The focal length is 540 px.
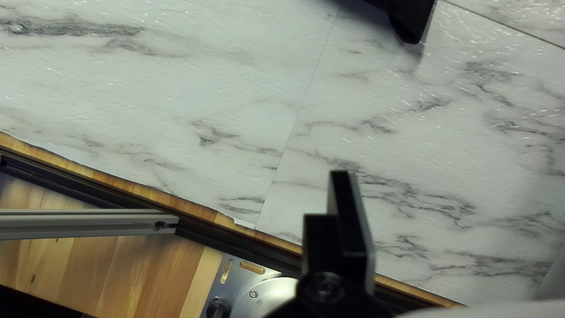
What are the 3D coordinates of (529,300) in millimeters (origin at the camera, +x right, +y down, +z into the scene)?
(267, 153, 577)

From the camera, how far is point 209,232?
559mm

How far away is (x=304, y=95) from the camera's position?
0.530 meters

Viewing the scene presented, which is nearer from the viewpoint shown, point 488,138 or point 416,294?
point 488,138

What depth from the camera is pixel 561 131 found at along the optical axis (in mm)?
531

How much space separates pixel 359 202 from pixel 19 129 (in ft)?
1.665

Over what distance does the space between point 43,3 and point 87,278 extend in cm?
29.3

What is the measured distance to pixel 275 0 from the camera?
1.670 ft

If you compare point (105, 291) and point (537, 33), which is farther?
point (105, 291)

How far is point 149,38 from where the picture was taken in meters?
0.520

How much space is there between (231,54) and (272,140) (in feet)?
0.306

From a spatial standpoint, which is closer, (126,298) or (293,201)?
(293,201)

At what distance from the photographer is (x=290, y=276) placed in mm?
568

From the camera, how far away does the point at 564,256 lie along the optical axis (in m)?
0.564

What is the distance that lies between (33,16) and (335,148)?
1.045 ft

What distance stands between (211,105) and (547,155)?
0.339m

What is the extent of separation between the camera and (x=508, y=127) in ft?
1.746

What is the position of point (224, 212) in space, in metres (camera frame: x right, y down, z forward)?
(-0.061, 0.057, 0.563)

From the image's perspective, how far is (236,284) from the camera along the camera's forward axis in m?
0.587

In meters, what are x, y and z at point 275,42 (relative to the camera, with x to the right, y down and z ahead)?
(-0.007, -0.111, 0.518)

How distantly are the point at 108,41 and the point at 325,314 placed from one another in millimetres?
481
